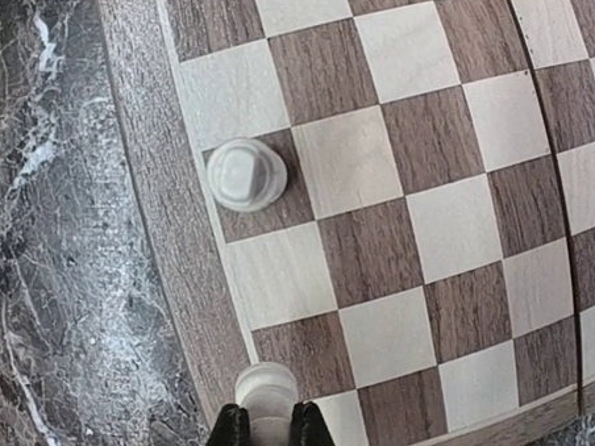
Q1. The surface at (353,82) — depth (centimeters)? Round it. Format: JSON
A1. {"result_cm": 14}

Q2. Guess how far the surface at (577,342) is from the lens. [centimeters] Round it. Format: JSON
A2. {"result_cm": 15}

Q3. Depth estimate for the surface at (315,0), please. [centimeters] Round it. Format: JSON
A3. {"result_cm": 14}

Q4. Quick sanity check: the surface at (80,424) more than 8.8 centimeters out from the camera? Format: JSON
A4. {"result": true}

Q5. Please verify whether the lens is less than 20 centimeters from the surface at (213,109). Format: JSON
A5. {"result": true}

